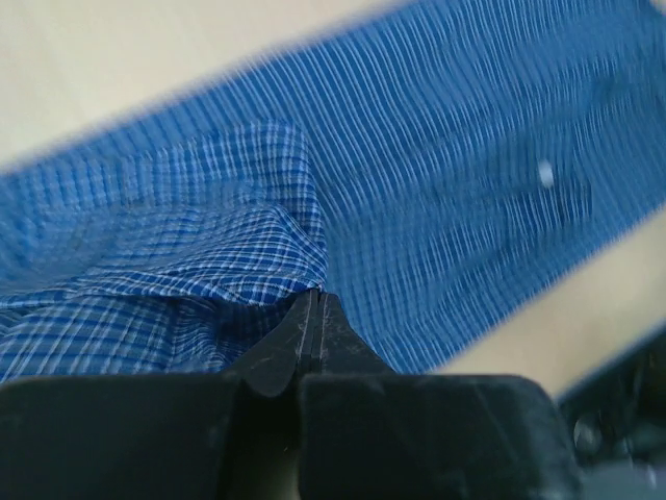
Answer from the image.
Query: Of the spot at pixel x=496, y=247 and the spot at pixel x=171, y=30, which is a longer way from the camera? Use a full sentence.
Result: Between the spot at pixel x=496, y=247 and the spot at pixel x=171, y=30, the more distant from the lens is the spot at pixel x=496, y=247.
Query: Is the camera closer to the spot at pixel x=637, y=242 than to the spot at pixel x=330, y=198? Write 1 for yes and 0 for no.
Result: 0
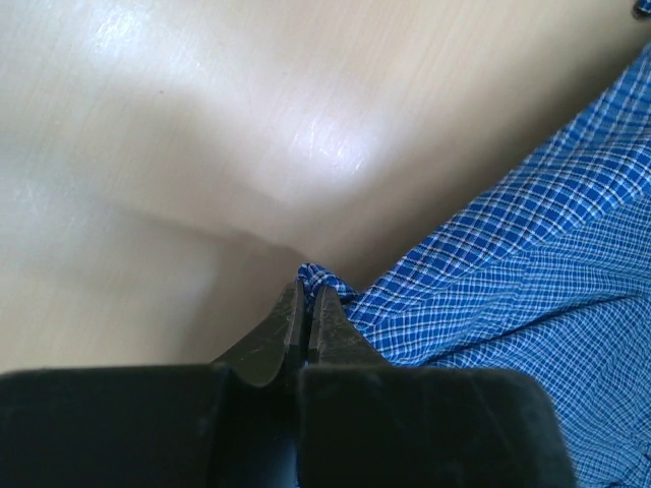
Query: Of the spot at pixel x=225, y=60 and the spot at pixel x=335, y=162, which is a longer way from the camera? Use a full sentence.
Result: Between the spot at pixel x=225, y=60 and the spot at pixel x=335, y=162, the more distant from the lens is the spot at pixel x=335, y=162.
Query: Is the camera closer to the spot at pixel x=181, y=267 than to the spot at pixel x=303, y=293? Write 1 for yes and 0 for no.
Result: 0
